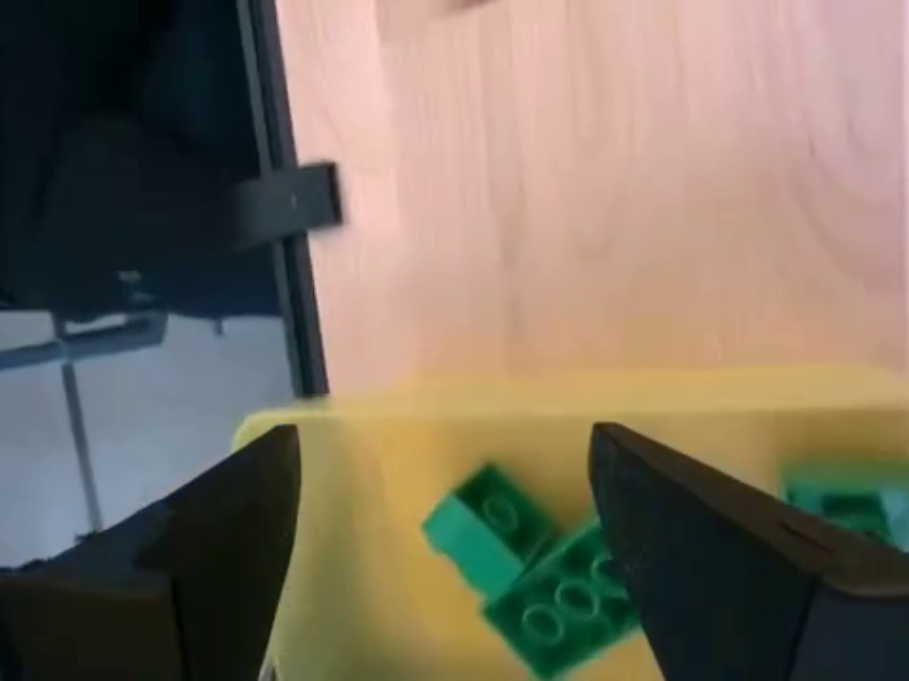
Tell me which way, left or right, the TCP should go for the green blocks near (485, 521). Answer in JSON. Answer: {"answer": "right"}
How far ahead of the fingertips is the green blocks near (485, 521), measured along the gripper's pointing direction, in mm? Answer in JSON. Answer: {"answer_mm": 76}
Based on the hand-eye camera, up or down to aim at the green blocks near (485, 521)? Answer in JSON. Answer: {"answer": "down"}
